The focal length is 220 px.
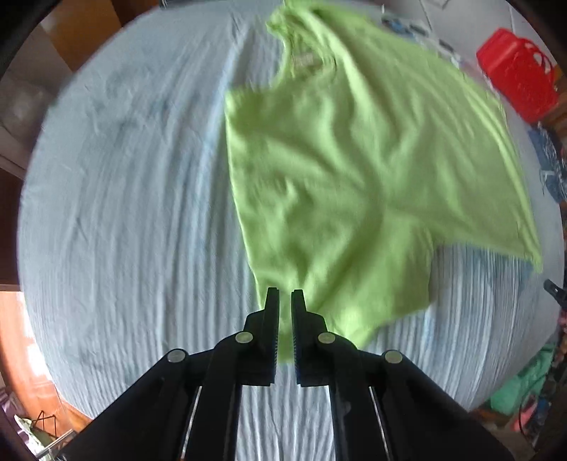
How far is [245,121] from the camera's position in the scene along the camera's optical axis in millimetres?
180

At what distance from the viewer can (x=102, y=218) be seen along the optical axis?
0.524ft

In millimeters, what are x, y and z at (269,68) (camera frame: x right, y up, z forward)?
(-14, 198, 199)

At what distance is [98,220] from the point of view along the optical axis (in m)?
0.16

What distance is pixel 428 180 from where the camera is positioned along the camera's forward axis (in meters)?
0.19

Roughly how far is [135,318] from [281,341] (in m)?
0.13

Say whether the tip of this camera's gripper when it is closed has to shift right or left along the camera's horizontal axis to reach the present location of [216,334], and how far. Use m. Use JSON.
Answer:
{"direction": "left", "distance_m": 0.054}

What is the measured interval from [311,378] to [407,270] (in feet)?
0.48

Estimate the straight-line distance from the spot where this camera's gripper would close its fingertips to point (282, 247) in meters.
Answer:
0.04

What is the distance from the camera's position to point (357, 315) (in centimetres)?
15.7

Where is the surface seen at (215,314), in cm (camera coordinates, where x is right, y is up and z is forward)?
(-5.4, -6.3, 16.3)

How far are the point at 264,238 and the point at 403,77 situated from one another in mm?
316

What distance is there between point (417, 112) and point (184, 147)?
11.16 inches

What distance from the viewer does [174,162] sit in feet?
0.56

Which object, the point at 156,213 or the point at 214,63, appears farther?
the point at 214,63

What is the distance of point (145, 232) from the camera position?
16.3 centimetres

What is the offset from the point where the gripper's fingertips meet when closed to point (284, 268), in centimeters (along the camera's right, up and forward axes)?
(0.2, 1.0, 3.2)

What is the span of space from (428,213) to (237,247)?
18.6 cm

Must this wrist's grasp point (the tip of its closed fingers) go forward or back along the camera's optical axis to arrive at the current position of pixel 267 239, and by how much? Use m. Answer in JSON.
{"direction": "forward", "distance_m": 0.034}

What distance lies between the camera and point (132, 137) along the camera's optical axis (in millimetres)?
173

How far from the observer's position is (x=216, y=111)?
0.18m

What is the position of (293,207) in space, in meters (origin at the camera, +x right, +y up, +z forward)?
(0.009, 0.022, 0.170)

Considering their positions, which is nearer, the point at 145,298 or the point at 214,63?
the point at 145,298

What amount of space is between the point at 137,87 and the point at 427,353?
0.47m
